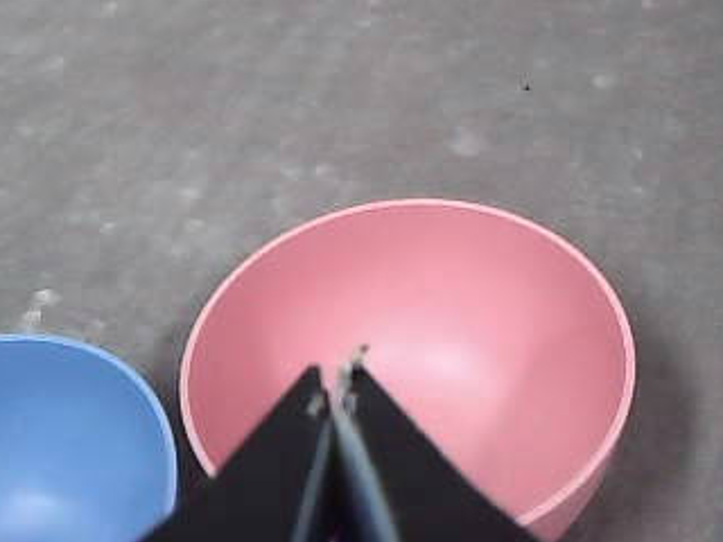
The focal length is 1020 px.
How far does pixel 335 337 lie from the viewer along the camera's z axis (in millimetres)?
409

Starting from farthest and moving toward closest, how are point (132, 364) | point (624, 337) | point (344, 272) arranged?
1. point (132, 364)
2. point (344, 272)
3. point (624, 337)

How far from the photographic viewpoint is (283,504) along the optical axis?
9.3 cm

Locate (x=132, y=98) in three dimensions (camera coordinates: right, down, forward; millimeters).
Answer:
(-133, -100, 583)

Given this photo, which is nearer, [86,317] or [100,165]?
[86,317]

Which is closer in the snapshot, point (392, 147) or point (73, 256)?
point (73, 256)

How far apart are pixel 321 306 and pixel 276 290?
0.077 ft

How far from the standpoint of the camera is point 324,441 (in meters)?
0.108

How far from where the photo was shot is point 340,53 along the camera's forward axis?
0.593m

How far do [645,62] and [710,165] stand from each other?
3.57 inches

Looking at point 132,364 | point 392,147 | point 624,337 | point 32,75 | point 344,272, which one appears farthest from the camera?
point 32,75

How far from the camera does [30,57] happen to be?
0.625 metres

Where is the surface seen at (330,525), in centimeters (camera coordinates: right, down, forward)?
(-0.3, 2.8, 11.5)

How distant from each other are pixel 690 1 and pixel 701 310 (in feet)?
0.790

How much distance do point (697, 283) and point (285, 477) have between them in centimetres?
37.2

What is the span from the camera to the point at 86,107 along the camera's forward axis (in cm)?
58.0

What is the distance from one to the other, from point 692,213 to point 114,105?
0.321m

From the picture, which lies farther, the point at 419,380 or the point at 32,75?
the point at 32,75

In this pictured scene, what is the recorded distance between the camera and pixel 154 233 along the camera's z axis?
1.633ft

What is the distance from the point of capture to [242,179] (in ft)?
1.707

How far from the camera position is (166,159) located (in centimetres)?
53.8

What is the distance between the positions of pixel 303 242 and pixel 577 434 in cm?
12.1

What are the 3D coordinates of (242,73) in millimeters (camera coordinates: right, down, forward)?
(-70, -116, 588)
